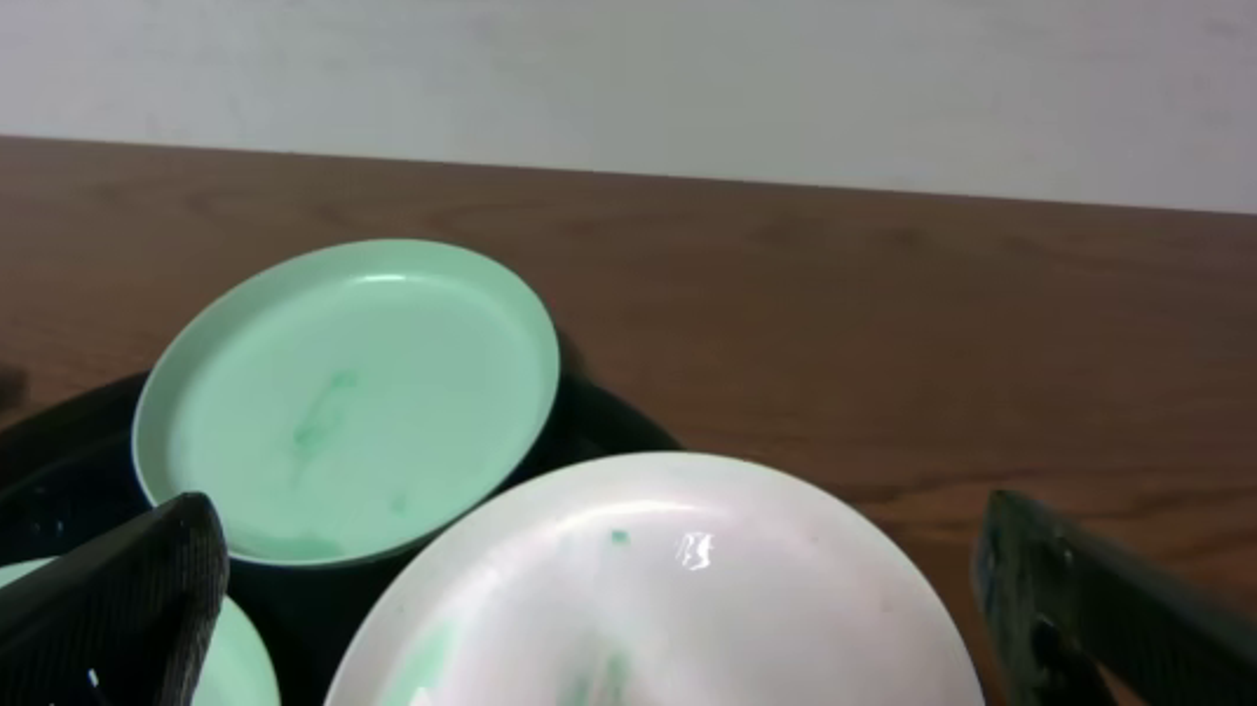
Question: Quick check: width of the pale-mint plate at x=350, y=390?
a. 38.0 cm
b. 18.0 cm
Answer: b

Question: Order the pale-mint plate at x=350, y=390 and the white plate at x=664, y=578 by distance to the camera: which is closest?
a. the white plate
b. the pale-mint plate
Answer: a

